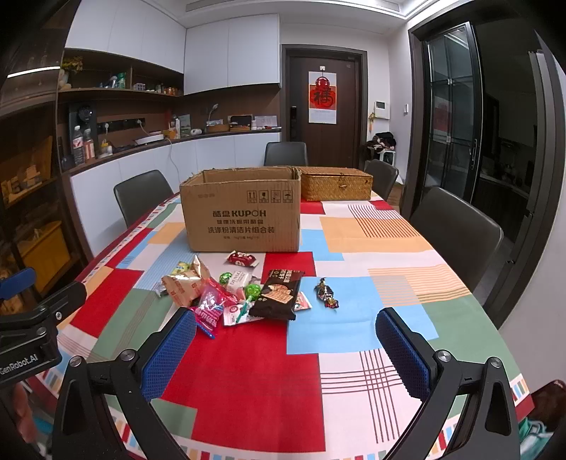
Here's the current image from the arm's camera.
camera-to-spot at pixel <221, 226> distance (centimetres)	40
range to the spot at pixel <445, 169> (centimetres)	131
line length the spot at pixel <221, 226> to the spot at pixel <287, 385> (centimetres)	30
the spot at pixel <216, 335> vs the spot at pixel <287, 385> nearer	spot at pixel <287, 385>
